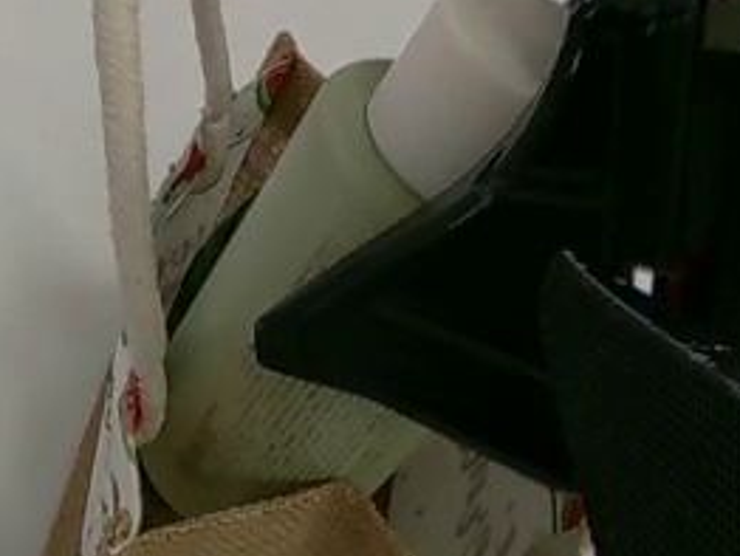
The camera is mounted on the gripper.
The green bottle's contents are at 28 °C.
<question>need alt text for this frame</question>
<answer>A pale green bottle with a white cap leans inside a tan bag, partly hidden by a black gripper.</answer>
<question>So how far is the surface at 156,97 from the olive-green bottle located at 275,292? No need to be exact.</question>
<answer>about 13 in</answer>
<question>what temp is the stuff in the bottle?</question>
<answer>28 °C</answer>
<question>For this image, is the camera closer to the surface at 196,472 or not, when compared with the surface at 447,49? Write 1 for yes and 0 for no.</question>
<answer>0</answer>
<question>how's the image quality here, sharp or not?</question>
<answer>It's soft and a bit blurry, so the small print isn't readable.</answer>
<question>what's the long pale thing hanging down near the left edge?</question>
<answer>a rope handle</answer>
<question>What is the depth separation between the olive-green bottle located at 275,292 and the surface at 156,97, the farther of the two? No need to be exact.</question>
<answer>about 12 in</answer>
